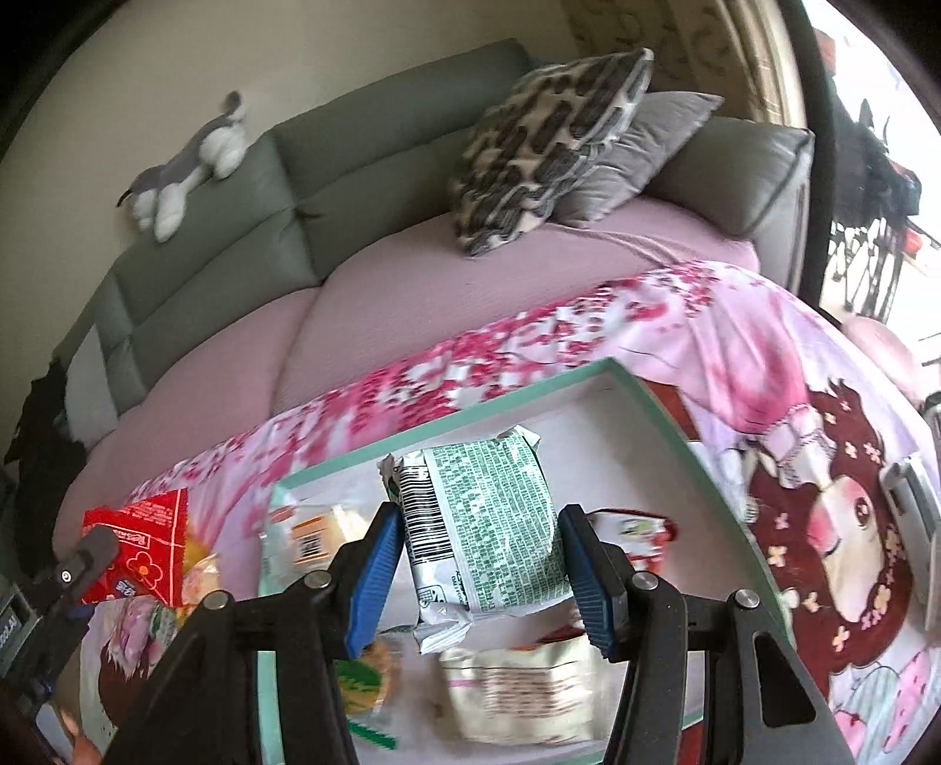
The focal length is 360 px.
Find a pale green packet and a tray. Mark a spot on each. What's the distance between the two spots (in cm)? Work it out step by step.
Pale green packet: pixel (481, 519), depth: about 11.2 cm
Tray: pixel (612, 447), depth: about 23.4 cm
Offset in the image plane: about 9.1 cm
Depth offset = 23.4 - 11.2 = 12.2 cm
Total distance = sqrt(offset in the image plane^2 + depth offset^2) = sqrt(9.1^2 + 12.2^2) = 15.2 cm
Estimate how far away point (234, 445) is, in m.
0.387
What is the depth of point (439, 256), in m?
0.522
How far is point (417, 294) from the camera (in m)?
0.471
